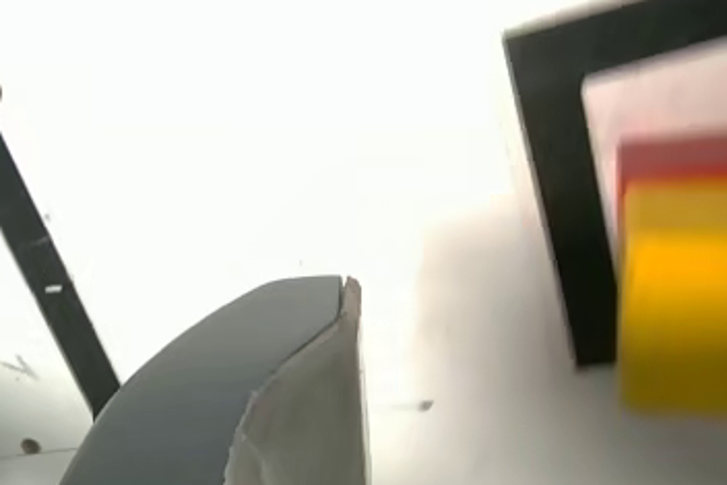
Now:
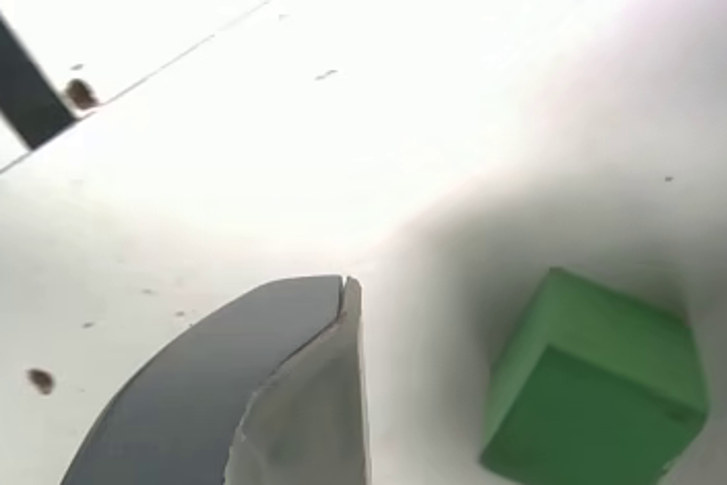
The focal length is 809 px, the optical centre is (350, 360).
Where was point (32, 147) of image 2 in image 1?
hidden
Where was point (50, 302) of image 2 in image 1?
out of view
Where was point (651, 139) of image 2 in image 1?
out of view
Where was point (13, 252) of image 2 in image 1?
out of view
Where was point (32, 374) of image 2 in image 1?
out of view
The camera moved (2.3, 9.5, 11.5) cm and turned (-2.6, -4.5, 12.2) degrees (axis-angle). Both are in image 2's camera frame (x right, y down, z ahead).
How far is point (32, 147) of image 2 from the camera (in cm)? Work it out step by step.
In image 1: hidden, so can't triangulate
Depth ~ 22.3 cm
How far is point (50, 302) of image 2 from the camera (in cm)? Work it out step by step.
In image 1: out of view, so can't triangulate
Depth ~ 25.3 cm
